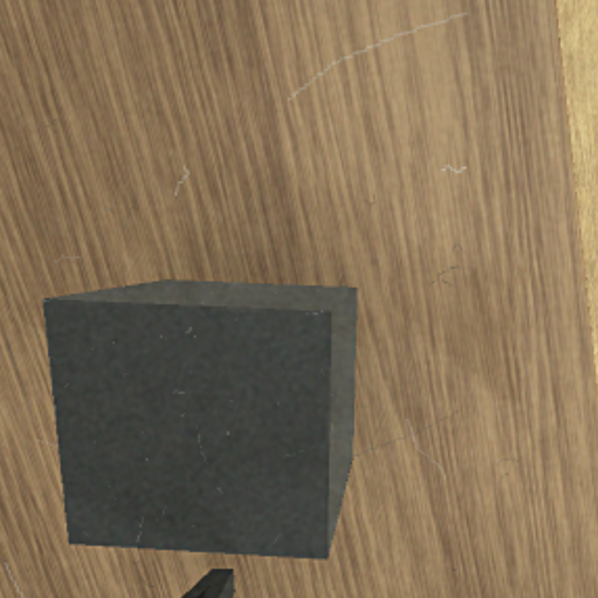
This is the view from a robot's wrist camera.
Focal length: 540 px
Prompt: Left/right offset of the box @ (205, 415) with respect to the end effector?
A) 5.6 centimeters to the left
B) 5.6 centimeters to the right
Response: A) 5.6 centimeters to the left

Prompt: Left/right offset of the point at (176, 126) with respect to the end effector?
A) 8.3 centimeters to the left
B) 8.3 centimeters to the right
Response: A) 8.3 centimeters to the left

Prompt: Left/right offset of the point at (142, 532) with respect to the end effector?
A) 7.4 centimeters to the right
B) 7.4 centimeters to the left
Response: B) 7.4 centimeters to the left

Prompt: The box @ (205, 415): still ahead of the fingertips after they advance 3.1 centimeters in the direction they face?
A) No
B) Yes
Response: A) No

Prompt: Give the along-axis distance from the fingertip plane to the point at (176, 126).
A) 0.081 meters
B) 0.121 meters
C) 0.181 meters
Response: A) 0.081 meters

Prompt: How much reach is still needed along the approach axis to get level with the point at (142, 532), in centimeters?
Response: 1.2 centimeters

